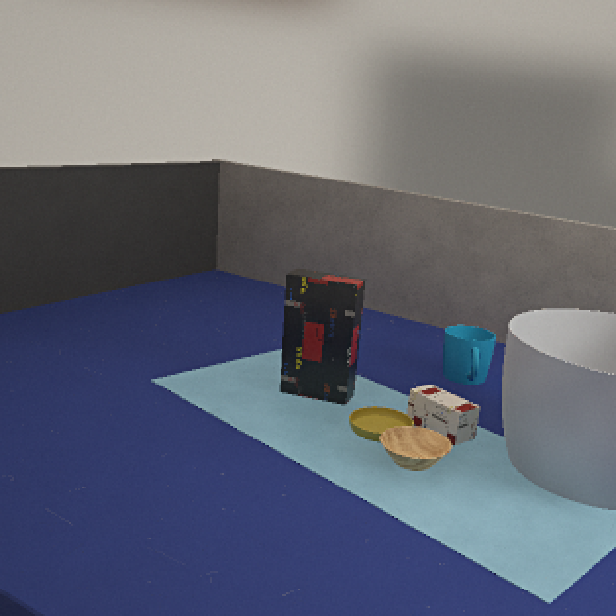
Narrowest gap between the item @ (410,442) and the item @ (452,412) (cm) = 3.2
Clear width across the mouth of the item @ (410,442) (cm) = 7.8
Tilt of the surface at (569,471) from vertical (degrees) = 14
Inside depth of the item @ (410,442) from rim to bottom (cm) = 2.3
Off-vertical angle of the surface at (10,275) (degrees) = 0
